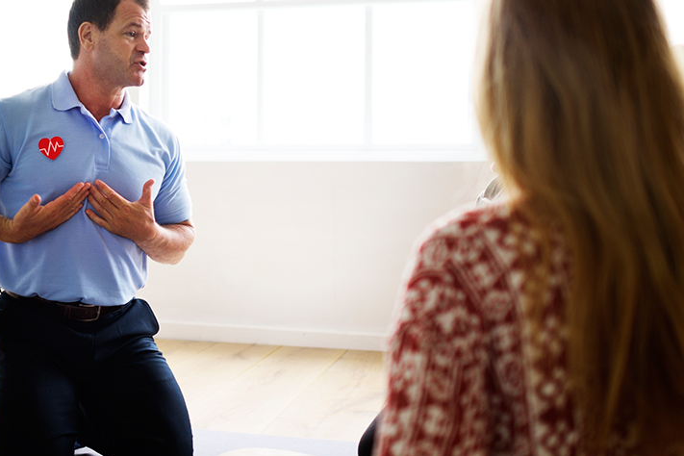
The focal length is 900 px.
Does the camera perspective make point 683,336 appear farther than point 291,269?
No

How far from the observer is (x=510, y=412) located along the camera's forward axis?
938 mm

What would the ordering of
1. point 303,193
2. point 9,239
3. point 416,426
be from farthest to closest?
point 303,193
point 9,239
point 416,426

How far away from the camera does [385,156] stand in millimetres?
4702

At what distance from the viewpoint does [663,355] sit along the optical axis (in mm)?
945

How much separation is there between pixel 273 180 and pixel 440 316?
149 inches

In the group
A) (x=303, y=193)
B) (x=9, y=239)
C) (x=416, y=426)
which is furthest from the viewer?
(x=303, y=193)

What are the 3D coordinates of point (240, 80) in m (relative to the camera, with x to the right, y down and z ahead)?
(-0.55, -0.80, 4.83)

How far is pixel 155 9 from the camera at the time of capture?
4826 mm

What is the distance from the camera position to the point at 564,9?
38.0 inches

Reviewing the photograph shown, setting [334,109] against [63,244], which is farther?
[334,109]

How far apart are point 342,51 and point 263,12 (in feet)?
1.58

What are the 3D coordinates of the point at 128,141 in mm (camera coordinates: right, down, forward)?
(-655, -265, 2699)

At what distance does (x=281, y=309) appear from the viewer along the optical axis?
4688 millimetres

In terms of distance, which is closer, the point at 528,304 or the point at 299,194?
the point at 528,304

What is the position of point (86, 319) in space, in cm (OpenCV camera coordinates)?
(-73, 26, 250)

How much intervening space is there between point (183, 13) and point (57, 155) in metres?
2.49

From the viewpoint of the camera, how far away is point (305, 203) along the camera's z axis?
4.64 m

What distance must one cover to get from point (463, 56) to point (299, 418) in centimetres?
221

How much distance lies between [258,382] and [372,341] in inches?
37.7

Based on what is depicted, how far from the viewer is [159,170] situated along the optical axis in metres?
2.79

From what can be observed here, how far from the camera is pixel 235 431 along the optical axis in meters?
3.08

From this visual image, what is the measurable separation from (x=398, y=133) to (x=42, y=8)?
216cm
